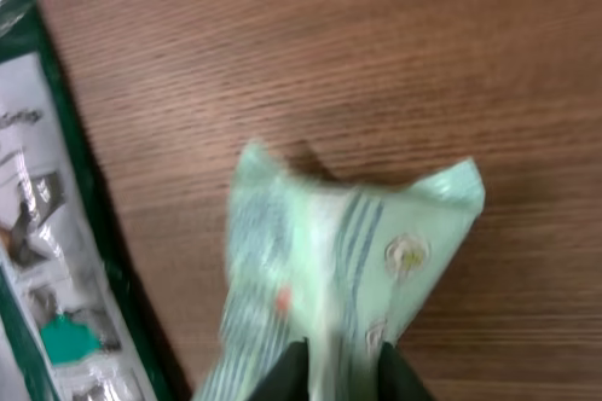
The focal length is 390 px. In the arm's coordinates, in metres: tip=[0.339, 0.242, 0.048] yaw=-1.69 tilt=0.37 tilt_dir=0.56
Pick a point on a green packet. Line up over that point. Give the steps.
Green packet: at (62, 375)
Going straight down, the gripper lands at: (377, 287)
Offset right in the image: about -0.145 m
Offset up in the image: about -0.052 m
Image right, in the arm's axes = (cos(yaw), sin(yaw)) = (cos(-1.69), sin(-1.69)) = (-0.119, -0.993)
Image up, in the arm's axes = (-sin(yaw), cos(yaw)) = (0.993, -0.119)
Move = offset right * image right + offset up * image up = -0.145 * (-0.119, -0.993) + (-0.052) * (0.993, -0.119) = (-0.034, 0.150) m
Goal = tip + move = (0.339, 0.242) + (-0.034, 0.150) = (0.305, 0.392) m
Distance to move = sqrt((-0.034)^2 + 0.150^2) = 0.154 m
Lined up already (within 0.02 m)? 0.154 >= 0.02, so no
